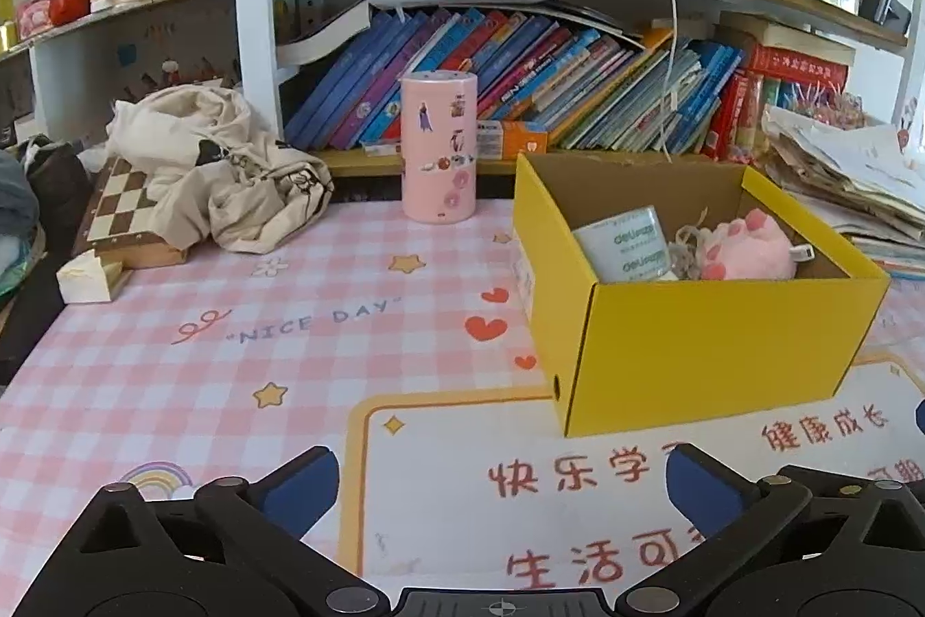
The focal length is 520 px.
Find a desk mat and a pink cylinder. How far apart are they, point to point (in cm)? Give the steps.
Desk mat: at (160, 361), depth ~ 35.9 cm
Pink cylinder: at (438, 148), depth ~ 51.2 cm
Difference in the image plane ~ 30.6 cm
Depth difference = 51.2 - 35.9 = 15.3 cm
Straight-line distance = sqrt(difference in the image plane**2 + depth difference**2) = sqrt(30.6**2 + 15.3**2) = 34.2 cm
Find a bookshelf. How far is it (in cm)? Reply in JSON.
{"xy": [572, 79], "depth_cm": 63.6}
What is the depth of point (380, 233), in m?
0.544
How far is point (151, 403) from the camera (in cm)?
32.1
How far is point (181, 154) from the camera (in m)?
0.443
